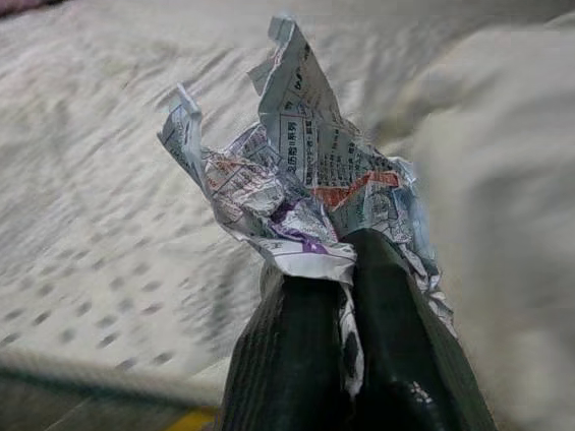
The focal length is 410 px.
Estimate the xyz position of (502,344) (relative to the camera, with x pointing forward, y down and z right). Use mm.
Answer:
(176, 56, 94)

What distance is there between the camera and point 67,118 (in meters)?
0.437

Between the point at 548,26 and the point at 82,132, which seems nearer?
the point at 548,26

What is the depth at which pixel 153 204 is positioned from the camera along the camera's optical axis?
1.004 feet

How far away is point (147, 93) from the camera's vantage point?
0.496 metres

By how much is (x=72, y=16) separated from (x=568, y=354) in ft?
3.167

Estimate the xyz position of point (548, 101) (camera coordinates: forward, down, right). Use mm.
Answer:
(176, -50, 113)

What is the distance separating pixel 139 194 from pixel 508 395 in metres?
0.268

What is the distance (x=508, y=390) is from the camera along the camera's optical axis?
0.561 feet

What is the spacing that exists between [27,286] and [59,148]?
18.2 centimetres

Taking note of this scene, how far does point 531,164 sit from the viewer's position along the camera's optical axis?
0.564 feet

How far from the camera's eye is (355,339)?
62 mm

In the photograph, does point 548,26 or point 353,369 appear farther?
point 548,26

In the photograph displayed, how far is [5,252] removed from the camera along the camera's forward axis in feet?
0.869

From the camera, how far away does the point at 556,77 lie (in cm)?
17.8

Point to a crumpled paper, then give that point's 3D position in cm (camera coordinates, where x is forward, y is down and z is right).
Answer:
(299, 175), at (9.9, -0.9, 0.3)

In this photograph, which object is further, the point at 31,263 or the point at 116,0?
the point at 116,0
